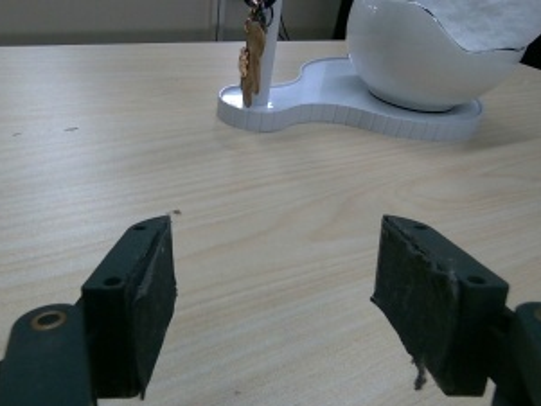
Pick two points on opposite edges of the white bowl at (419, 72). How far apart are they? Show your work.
True size ≈ 11.6 cm
Opposite edges: (348, 29), (488, 89)
Size in pixels = √((488 - 348)² + (89 - 29)²) = 152 px
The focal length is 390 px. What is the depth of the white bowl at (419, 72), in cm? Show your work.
Distance = focal length · true size / size in pixels = 390 · 11.6 / 152 = 29.8 cm
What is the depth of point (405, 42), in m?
0.271
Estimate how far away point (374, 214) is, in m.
0.217
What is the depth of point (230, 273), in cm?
16.7
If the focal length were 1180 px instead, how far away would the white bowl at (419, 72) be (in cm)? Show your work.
Distance = focal length · true size / size in pixels = 1180 · 11.6 / 152 = 90.1 cm
